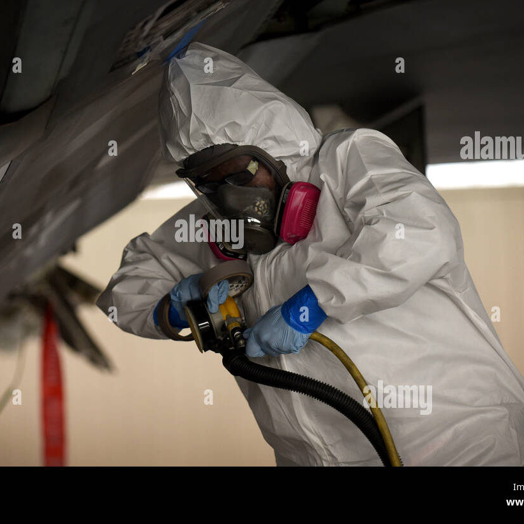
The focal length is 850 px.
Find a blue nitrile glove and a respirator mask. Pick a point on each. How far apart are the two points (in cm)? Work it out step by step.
Blue nitrile glove: pixel (286, 326), depth ≈ 127.3 cm
Respirator mask: pixel (250, 198), depth ≈ 135.9 cm
Difference across the image ≈ 20.5 cm
Depth difference = 135.9 − 127.3 = 8.6 cm
Straight-line distance = √(difference across the image² + depth difference²) = √(20.5² + 8.6²) = 22.2 cm
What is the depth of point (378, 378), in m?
1.31
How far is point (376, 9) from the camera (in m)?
1.86
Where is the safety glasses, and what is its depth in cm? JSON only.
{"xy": [231, 178], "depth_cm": 136.5}
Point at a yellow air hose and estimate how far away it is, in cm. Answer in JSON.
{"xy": [362, 389], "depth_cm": 126.7}
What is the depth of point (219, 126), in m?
1.34
